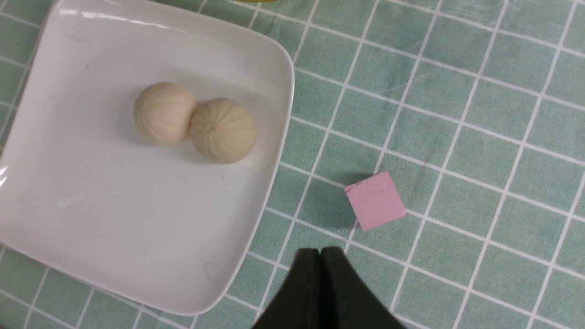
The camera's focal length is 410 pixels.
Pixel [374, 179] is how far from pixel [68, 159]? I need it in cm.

27.1 centimeters or so.

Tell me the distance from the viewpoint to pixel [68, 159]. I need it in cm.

Approximately 37.3 centimeters.

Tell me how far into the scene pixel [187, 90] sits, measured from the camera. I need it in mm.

I'd estimate 350 millimeters.

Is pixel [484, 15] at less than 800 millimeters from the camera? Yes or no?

Yes.

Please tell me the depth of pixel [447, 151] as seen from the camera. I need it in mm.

Roughly 334 millimeters.

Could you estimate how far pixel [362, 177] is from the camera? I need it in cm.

That's 34.3 centimeters.

